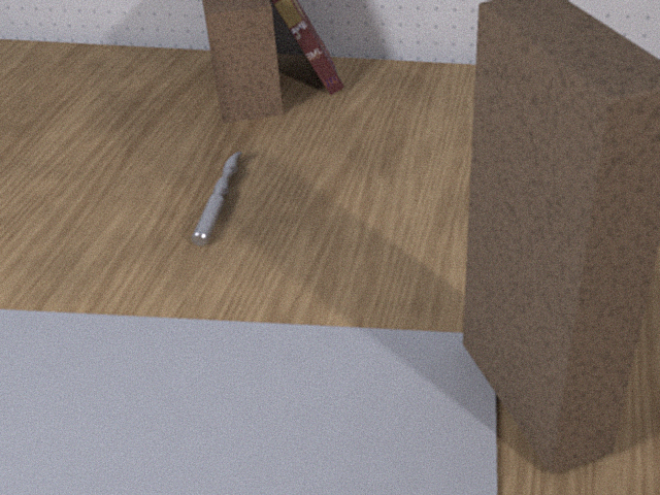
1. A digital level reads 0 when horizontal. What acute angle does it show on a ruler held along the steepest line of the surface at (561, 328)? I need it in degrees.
90
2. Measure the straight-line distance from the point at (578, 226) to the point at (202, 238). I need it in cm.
24.5
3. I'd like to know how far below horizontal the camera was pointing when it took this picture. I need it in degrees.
38
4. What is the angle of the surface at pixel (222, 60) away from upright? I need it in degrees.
0
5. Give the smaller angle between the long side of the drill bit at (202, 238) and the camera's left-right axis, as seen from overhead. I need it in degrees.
81
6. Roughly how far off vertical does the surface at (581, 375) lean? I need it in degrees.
0
